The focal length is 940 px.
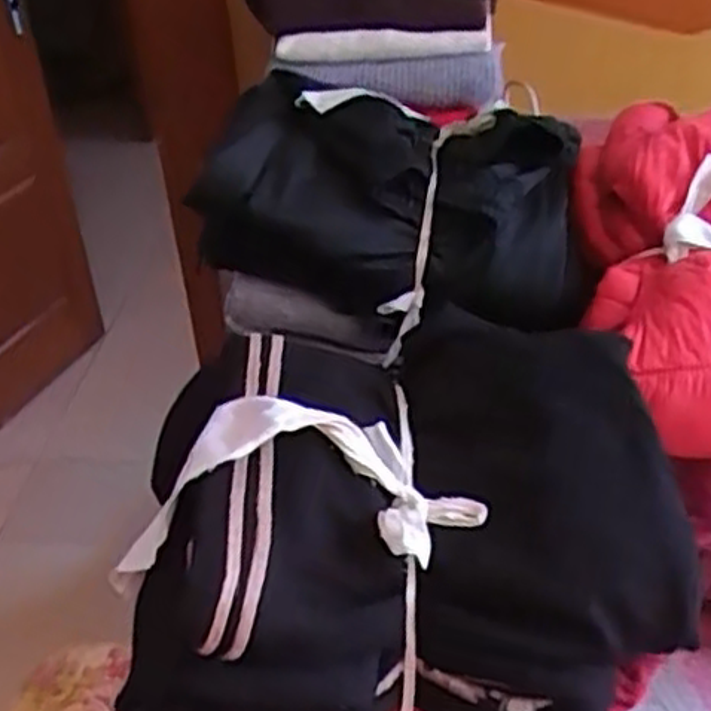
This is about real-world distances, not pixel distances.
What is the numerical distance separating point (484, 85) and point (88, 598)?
1475mm

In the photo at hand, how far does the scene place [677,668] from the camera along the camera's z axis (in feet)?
2.426

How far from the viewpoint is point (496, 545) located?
0.454 m

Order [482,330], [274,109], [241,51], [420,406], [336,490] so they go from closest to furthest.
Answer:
[336,490] → [420,406] → [482,330] → [274,109] → [241,51]

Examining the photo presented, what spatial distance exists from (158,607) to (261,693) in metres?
0.057

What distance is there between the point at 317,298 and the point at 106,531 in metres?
1.615

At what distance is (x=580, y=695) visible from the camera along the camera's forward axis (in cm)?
41.5

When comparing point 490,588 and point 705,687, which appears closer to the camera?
point 490,588

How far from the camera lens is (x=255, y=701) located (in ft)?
1.333

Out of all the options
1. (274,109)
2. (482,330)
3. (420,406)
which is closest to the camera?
(420,406)

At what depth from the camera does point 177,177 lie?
4.779ft

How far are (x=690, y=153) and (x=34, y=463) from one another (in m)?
1.912

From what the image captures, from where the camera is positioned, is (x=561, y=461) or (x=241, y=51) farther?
(x=241, y=51)

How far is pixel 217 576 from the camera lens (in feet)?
1.286

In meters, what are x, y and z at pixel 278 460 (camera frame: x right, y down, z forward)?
(-0.036, 0.050, 0.449)

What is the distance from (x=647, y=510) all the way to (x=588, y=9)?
3.708 ft

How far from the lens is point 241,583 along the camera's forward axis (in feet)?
1.301

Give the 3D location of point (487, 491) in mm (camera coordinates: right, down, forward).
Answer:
(65, 68, 467)

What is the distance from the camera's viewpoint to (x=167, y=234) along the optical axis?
2861mm

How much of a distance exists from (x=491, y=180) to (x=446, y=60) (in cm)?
43.7

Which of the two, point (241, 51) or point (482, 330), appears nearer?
point (482, 330)

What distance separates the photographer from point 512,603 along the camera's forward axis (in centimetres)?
43.0

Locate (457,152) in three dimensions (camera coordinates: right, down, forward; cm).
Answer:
(7.5, -14.9, 68.7)
